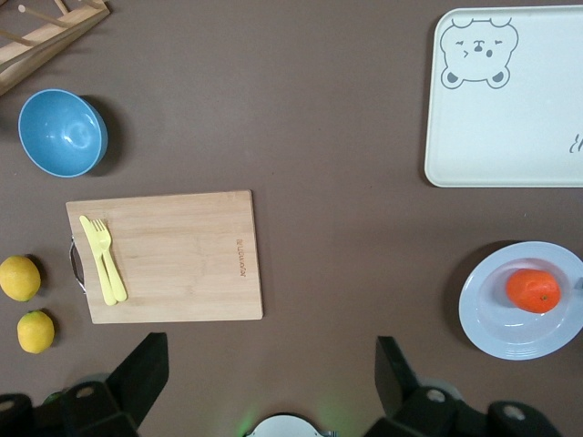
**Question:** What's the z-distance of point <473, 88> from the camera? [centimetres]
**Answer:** It's 54.8 centimetres away.

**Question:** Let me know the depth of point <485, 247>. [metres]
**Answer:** Depth: 0.611 metres.

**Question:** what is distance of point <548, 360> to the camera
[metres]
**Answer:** Around 0.657 metres.

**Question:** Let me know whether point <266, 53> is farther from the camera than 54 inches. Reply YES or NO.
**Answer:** NO

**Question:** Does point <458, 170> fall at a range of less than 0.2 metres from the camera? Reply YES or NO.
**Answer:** NO

